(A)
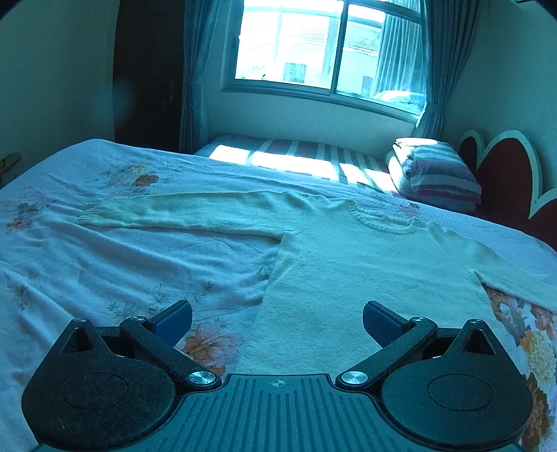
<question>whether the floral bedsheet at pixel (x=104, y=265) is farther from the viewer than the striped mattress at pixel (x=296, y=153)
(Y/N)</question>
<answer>N.</answer>
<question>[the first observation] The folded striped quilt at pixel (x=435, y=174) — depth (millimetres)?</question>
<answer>1222 mm.</answer>
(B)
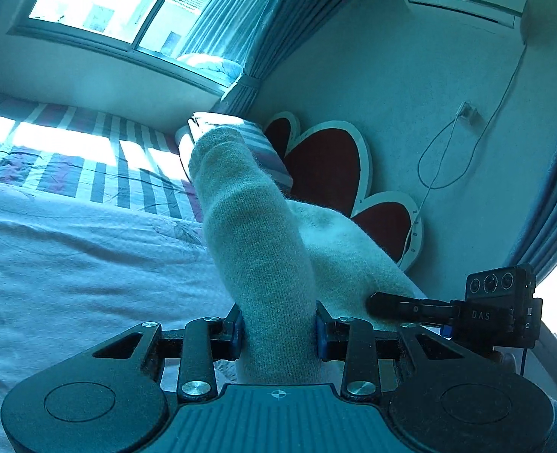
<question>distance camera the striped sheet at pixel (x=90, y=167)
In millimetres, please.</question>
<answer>913 mm.</answer>
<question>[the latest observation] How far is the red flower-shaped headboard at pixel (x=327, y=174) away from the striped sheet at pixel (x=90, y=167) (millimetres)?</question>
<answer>1183 mm.</answer>
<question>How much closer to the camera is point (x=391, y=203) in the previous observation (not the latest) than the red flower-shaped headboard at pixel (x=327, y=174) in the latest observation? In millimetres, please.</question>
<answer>959 mm.</answer>
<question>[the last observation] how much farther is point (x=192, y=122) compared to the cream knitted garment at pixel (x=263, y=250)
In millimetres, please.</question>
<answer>1399 mm.</answer>
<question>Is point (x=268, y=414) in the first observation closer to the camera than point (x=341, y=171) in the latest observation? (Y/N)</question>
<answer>Y.</answer>
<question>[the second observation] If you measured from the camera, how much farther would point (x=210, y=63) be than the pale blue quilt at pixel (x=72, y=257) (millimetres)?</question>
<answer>1612 mm.</answer>
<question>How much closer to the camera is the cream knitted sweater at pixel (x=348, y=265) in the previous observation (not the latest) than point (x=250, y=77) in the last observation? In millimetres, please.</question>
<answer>1302 mm.</answer>
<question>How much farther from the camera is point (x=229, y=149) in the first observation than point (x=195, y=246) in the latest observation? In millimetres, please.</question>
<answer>1208 mm.</answer>
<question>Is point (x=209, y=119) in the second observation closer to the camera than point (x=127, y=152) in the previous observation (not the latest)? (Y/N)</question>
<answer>N.</answer>
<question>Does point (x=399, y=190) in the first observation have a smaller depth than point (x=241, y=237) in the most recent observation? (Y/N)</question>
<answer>N.</answer>
